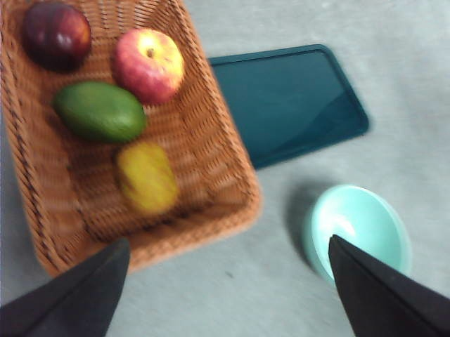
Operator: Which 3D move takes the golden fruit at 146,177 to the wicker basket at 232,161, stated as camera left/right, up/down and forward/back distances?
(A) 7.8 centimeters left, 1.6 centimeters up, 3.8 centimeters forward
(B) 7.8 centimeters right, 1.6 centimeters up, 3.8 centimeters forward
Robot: B
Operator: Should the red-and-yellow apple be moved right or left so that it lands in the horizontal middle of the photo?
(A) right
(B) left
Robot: A
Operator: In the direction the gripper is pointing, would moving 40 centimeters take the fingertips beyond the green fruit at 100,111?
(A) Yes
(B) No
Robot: A
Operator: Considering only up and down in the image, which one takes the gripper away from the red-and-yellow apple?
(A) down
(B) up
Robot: A
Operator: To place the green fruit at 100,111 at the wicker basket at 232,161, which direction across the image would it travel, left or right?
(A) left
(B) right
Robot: B
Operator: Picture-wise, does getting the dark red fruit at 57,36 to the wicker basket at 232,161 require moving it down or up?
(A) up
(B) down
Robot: B
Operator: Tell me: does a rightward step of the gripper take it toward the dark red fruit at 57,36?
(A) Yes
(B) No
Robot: B
